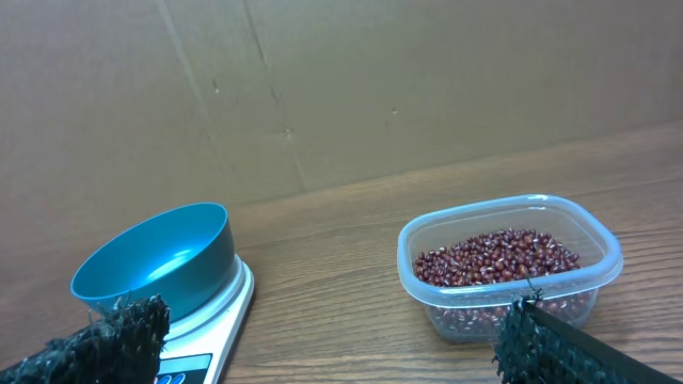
Relative to the gripper, how far over to the left or right is the white scale at (203, 336)? -> Left by 0.137 m
How far forward of the tool tip is the white scale at (203, 336), along the tool axis? -> Roughly 0.181 m
Should the end effector go left or right so it's aligned with the blue bowl at (169, 257)? -> Left
Forward gap along the gripper's pointing direction between gripper tips and the blue bowl at (169, 257)? -> Roughly 0.297 m
Gripper-frame vertical error to the white scale at (203, 336)? -> Down by 0.207 m
